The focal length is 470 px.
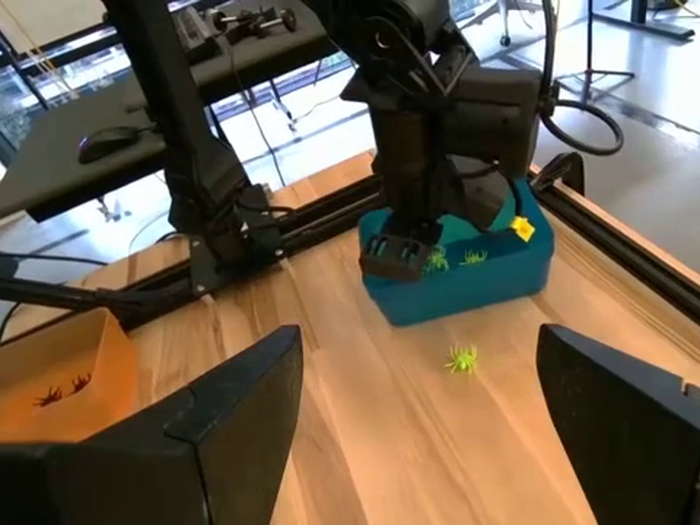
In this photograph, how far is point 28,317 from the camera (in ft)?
2.34

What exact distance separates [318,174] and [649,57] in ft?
8.47

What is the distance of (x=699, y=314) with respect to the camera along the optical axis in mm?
381

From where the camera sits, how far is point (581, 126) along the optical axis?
2.17 metres

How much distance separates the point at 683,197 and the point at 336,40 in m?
1.81

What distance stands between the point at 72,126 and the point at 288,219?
0.82 m

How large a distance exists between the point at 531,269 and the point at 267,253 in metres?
0.33

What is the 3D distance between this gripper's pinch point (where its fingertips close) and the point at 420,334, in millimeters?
370

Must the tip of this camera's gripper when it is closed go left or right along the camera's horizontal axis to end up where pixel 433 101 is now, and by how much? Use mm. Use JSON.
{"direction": "right", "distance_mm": 40}

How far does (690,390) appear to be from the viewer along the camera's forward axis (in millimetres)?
70

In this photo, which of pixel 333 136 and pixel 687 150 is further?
pixel 333 136

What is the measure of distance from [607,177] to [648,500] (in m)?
2.09

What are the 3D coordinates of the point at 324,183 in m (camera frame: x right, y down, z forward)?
(-0.038, -0.123, 0.737)

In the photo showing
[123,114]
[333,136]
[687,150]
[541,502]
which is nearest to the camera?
[541,502]

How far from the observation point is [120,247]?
2618mm

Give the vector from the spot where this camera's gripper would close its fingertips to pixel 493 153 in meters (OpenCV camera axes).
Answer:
(0.086, -0.097, 0.228)

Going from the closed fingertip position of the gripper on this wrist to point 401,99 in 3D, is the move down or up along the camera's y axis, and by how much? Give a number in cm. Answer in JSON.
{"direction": "up", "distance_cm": 13.5}

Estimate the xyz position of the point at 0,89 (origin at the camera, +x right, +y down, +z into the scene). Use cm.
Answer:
(-214.4, -106.3, 303.9)

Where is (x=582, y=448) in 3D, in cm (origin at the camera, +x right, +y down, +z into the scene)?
(4.3, 3.4, 8.4)

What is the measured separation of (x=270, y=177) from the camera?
2590 millimetres

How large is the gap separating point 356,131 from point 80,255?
166.6 centimetres

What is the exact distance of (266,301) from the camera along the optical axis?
0.58 meters

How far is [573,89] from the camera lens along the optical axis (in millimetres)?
2405

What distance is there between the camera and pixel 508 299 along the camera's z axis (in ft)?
1.53

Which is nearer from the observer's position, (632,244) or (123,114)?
(632,244)

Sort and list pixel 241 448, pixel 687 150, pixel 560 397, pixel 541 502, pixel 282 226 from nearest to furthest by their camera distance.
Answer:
pixel 241 448 → pixel 560 397 → pixel 541 502 → pixel 282 226 → pixel 687 150

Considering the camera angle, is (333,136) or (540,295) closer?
(540,295)
